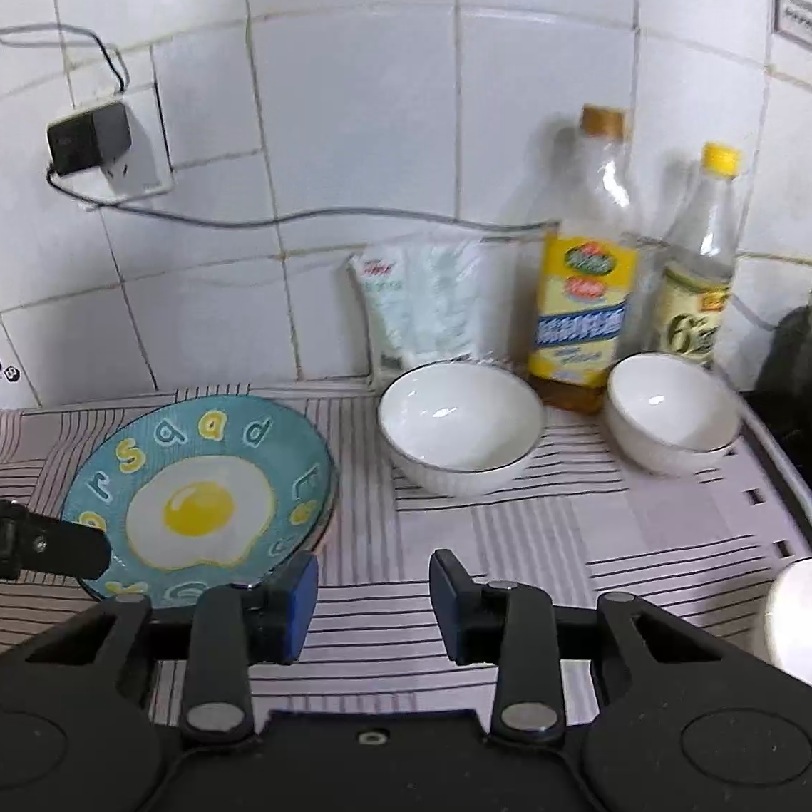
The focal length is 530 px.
<question>If a robot used the black plug adapter's position as its estimate of where the yellow-labelled bottle at x=590, y=254 is, which way would that estimate be off in the image, left or right?
(A) left (B) right</question>
<answer>A</answer>
<question>Which of the black plug adapter or the white bowl at x=459, y=428 would a compact lightbox more easily hold for photographing?
(A) the white bowl (B) the black plug adapter</question>
<answer>B</answer>
<question>Scanned at equal distance, which of the white bowl at x=459, y=428 or the black plug adapter would fill more pixels of a time-of-flight sensor's image?
(A) the white bowl (B) the black plug adapter</question>
<answer>A</answer>
<question>After a left-right flip of the image, is the black plug adapter to the right or left of the yellow-labelled bottle at x=590, y=254?
(A) left (B) right</question>
<answer>B</answer>
